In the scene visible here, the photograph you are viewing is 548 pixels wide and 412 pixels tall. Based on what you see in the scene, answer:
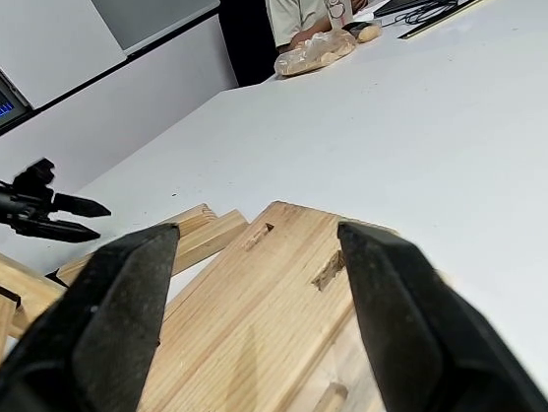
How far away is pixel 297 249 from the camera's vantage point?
23.0 centimetres

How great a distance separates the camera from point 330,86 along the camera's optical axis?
1.776 ft

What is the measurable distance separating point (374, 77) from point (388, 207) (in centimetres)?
31.2

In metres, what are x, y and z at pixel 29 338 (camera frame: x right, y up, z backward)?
(-0.044, -0.024, -0.053)

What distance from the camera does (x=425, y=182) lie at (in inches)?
9.98

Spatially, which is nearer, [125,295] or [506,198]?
[125,295]

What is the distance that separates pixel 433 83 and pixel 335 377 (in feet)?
1.210

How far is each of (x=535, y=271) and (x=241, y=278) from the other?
7.16 inches

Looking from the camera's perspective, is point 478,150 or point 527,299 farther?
point 478,150

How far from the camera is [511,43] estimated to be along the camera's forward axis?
14.49 inches

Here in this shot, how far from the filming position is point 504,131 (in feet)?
0.848

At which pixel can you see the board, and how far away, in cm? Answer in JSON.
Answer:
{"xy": [274, 305], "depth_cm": 19.6}

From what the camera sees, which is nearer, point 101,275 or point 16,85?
point 101,275

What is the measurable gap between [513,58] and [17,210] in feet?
2.007

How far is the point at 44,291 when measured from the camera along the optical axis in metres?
0.180

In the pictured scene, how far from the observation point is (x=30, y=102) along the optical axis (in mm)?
1108

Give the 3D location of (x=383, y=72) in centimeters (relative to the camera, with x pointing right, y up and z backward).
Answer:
(17.2, 21.0, -47.9)

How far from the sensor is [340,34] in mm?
664
